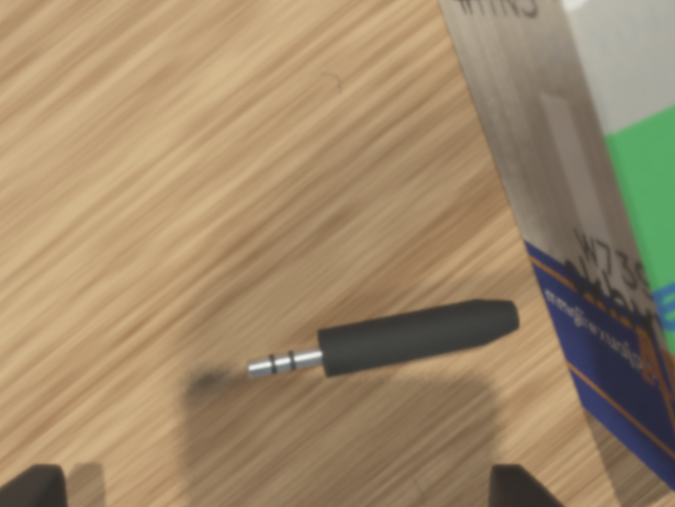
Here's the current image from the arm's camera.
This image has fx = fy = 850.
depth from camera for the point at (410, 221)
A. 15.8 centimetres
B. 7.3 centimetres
A
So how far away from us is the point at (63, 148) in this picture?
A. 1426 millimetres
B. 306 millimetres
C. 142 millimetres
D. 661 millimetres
C
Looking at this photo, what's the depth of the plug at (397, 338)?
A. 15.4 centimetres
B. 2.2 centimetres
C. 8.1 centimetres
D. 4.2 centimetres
A
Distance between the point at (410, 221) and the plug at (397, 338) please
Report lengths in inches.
0.8 inches
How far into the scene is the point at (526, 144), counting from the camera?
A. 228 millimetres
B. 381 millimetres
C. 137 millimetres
C
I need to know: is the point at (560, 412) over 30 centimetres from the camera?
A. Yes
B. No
B
